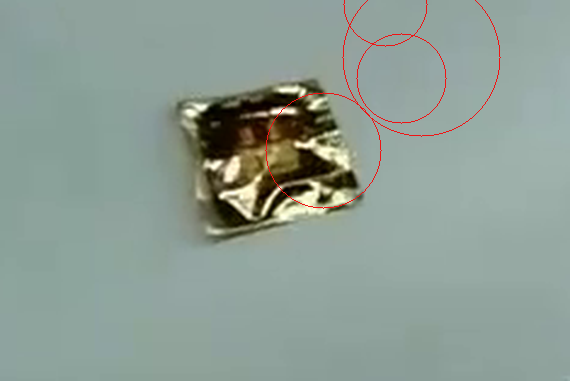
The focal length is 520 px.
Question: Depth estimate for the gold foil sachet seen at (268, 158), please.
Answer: approx. 8.1 inches

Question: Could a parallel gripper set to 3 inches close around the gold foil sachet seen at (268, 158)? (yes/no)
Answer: yes

